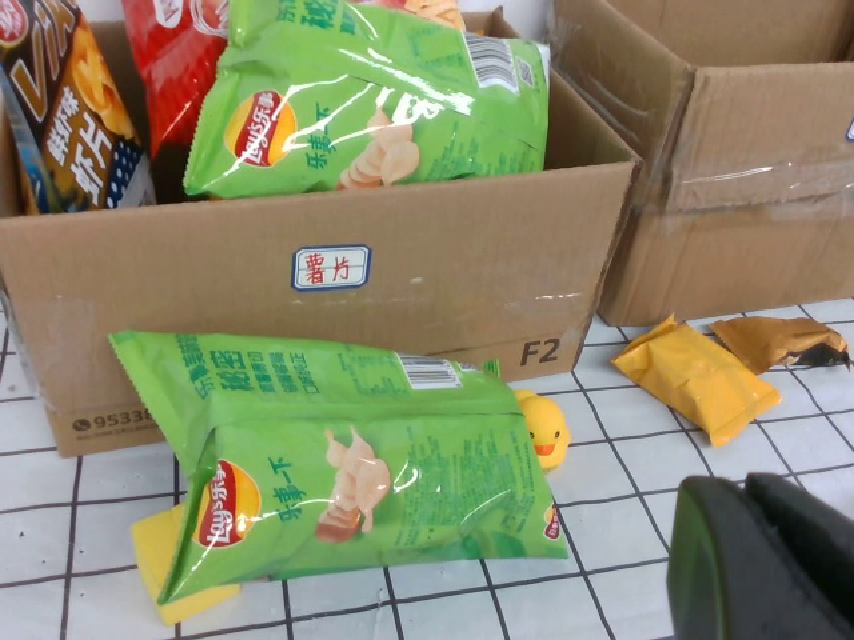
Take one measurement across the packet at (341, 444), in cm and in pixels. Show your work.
Actual span ≈ 16.4 cm
Edges: (181, 463), (525, 423)
Span in the image = √((525 - 181)² + (463 - 423)²) = 346 px
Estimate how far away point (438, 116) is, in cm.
38.7
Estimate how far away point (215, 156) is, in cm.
35.2
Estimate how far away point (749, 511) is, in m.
0.097
